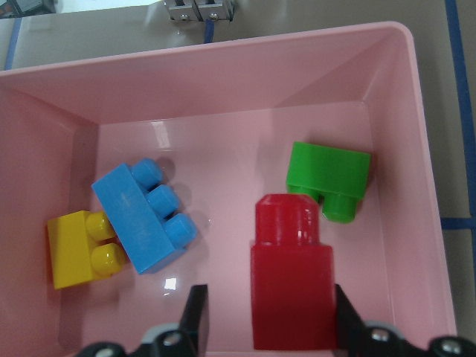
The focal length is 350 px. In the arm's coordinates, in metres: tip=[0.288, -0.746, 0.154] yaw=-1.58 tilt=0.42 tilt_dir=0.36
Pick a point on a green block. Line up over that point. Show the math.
Green block: at (332, 174)
Going straight down, the gripper lands at: (264, 302)
Error right in the image ≈ 0.047 m
Error up in the image ≈ 0.091 m
Image right, in the arm's axes = (cos(yaw), sin(yaw)) = (cos(-1.58), sin(-1.58)) = (-0.009, -1.000)
Image up, in the arm's axes = (-sin(yaw), cos(yaw)) = (1.000, -0.009)
Move = error right × image right + error up × image up = 0.047 × (-0.009, -1.000) + 0.091 × (1.000, -0.009) = (0.091, -0.048) m
Goal = tip + move = (0.288, -0.746) + (0.091, -0.048) = (0.379, -0.794) m
Length of the move = √(0.091² + (-0.048)²) = 0.103 m
Lined up before the move (within 0.02 m)? 0.103 ≥ 0.02, so no
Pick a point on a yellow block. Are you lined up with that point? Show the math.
Yellow block: at (82, 258)
Going straight down, the gripper lands at: (264, 302)
Error right in the image ≈ -0.173 m
Error up in the image ≈ 0.032 m
Image right, in the arm's axes = (cos(yaw), sin(yaw)) = (cos(-1.58), sin(-1.58)) = (-0.009, -1.000)
Image up, in the arm's axes = (-sin(yaw), cos(yaw)) = (1.000, -0.009)
Move = error right × image right + error up × image up = -0.173 × (-0.009, -1.000) + 0.032 × (1.000, -0.009) = (0.034, 0.173) m
Goal = tip + move = (0.288, -0.746) + (0.034, 0.173) = (0.322, -0.573) m
Length of the move = √(0.034² + 0.173²) = 0.176 m
Lined up (within 0.02 m)? 0.176 ≥ 0.02, so no
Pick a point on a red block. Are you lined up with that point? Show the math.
Red block: at (293, 290)
Going straight down, the gripper lands at: (264, 302)
Error right in the image ≈ 0.014 m
Error up in the image ≈ 0.006 m
Image right, in the arm's axes = (cos(yaw), sin(yaw)) = (cos(-1.58), sin(-1.58)) = (-0.009, -1.000)
Image up, in the arm's axes = (-sin(yaw), cos(yaw)) = (1.000, -0.009)
Move = error right × image right + error up × image up = 0.014 × (-0.009, -1.000) + 0.006 × (1.000, -0.009) = (0.006, -0.014) m
Goal = tip + move = (0.288, -0.746) + (0.006, -0.014) = (0.294, -0.760) m
Length of the move = √(0.006² + (-0.014)²) = 0.015 m
Lined up (within 0.02 m)? 0.015 < 0.02, so yes
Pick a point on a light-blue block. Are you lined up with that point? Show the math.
Light-blue block: at (137, 206)
Going straight down, the gripper lands at: (264, 302)
Error right in the image ≈ -0.121 m
Error up in the image ≈ 0.075 m
Image right, in the arm's axes = (cos(yaw), sin(yaw)) = (cos(-1.58), sin(-1.58)) = (-0.009, -1.000)
Image up, in the arm's axes = (-sin(yaw), cos(yaw)) = (1.000, -0.009)
Move = error right × image right + error up × image up = -0.121 × (-0.009, -1.000) + 0.075 × (1.000, -0.009) = (0.076, 0.120) m
Goal = tip + move = (0.288, -0.746) + (0.076, 0.120) = (0.364, -0.626) m
Length of the move = √(0.076² + 0.120²) = 0.142 m
Lined up (within 0.02 m)? 0.142 ≥ 0.02, so no
